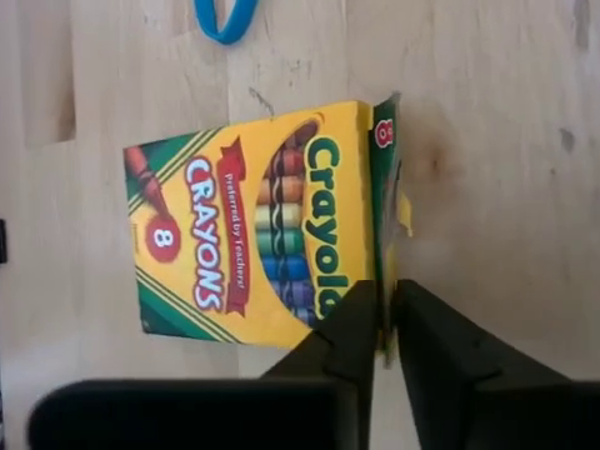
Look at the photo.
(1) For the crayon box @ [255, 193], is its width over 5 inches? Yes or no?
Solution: no
